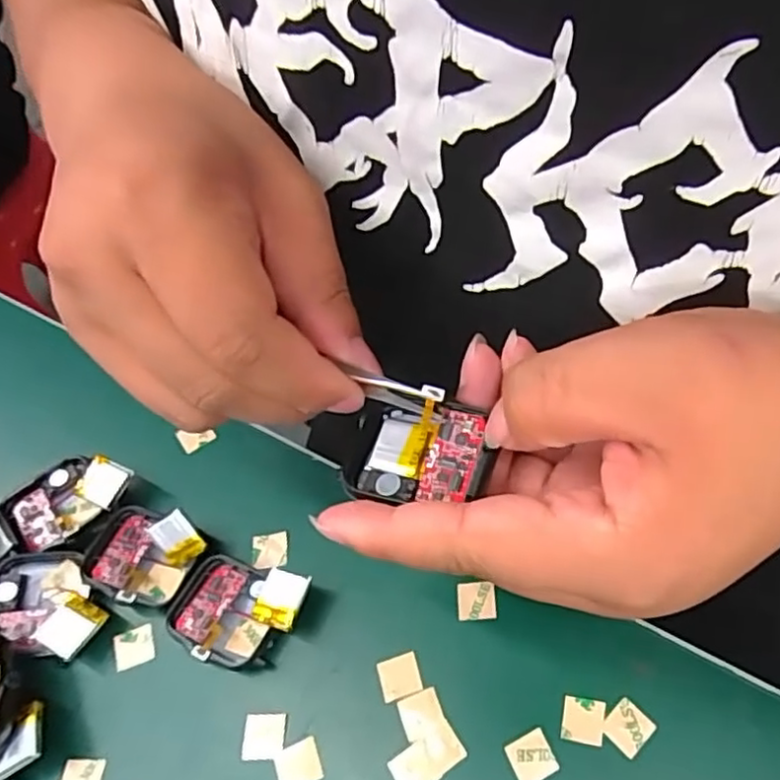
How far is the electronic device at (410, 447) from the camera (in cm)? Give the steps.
Opposite edges: (349, 454), (496, 454)
Physical span ≈ 4.4 cm
Apparent span = 496 − 349 = 147 px
Focal length ≈ 660 px
Distance = focal length × physical span ÷ apparent span = 660 × 4.4 ÷ 147 = 19.8 cm
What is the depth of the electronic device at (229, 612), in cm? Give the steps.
Opposite edges: (179, 596), (291, 629)
Physical span ≈ 4.8 cm
Apparent span = √((291 − 179)² + (629 − 596)²) = 117 px
Distance = focal length × physical span ÷ apparent span = 660 × 4.8 ÷ 117 = 27.1 cm
